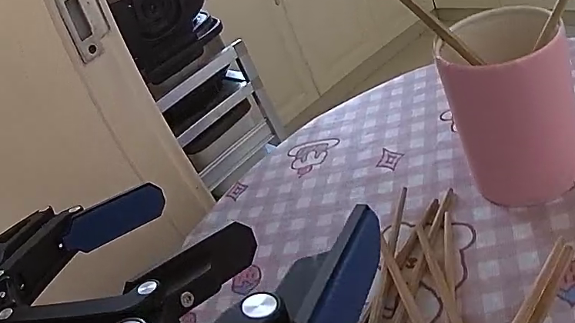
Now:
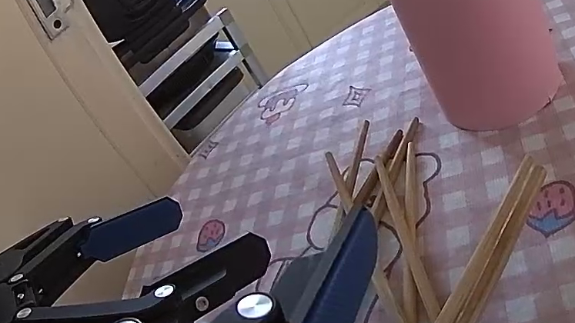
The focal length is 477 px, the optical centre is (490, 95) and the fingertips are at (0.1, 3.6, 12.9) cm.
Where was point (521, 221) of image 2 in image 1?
[553, 293]
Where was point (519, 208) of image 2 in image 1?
[552, 282]
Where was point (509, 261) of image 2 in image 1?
out of view
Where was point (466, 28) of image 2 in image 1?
[511, 120]
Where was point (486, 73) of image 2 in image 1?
[524, 159]
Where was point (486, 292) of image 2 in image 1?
out of view
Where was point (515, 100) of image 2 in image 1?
[545, 182]
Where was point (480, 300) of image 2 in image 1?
out of view
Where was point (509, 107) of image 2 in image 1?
[539, 188]
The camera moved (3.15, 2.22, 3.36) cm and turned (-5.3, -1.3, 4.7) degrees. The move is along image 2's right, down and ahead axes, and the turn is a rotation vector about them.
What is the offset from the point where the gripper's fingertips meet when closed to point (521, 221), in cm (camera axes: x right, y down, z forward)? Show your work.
Match in image 1: (553, 293)
Lens distortion: too large to triangulate
Estimated depth ~ 20.7 cm
Right of the camera = (x - centre x) * depth / focal length = (521 - 490) * 20.7 / 477 = 1.3 cm
Down from the camera = (y - centre y) * depth / focal length = (221 - 95) * 20.7 / 477 = 5.5 cm
Offset = (right, down, depth) - fingertips = (1.3, 5.5, 20.7) - (0.1, 3.6, 12.9) = (1.2, 1.9, 7.8) cm
Is that point where the fingertips would close? no
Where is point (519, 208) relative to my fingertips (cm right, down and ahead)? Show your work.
Match in image 1: (552, 282)
Lens distortion: too large to triangulate
Estimated depth ~ 21.1 cm
Right of the camera = (x - centre x) * depth / focal length = (519 - 490) * 21.1 / 477 = 1.3 cm
Down from the camera = (y - centre y) * depth / focal length = (208 - 95) * 21.1 / 477 = 5.0 cm
Offset = (right, down, depth) - fingertips = (1.3, 5.0, 21.1) - (0.1, 3.6, 12.9) = (1.2, 1.4, 8.2) cm
Is that point where the fingertips would close? no
